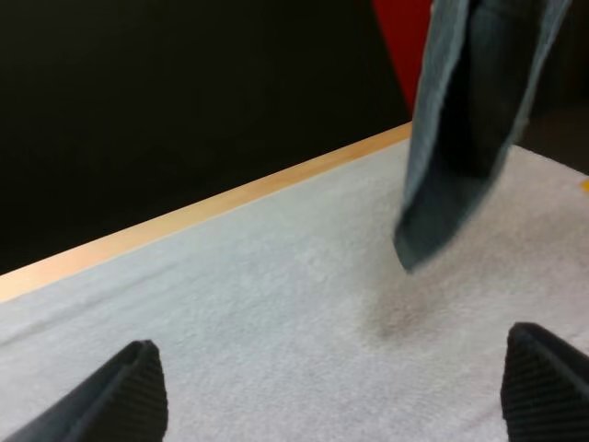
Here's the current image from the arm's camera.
The additional distance from the camera to point (279,287), beyond point (327,357), is 0.087 meters.
The additional distance from the camera to point (68,322), beyond point (339,375), is 0.079 meters.
From the viewpoint of this photo, point (79,339) is 0.545 meters away.
Measured point to point, point (181,387) and point (79,339) are 0.128 meters apart.
The distance from the camera to point (2,404) is 0.481 meters.
The depth at point (181,387) is 0.488 meters.
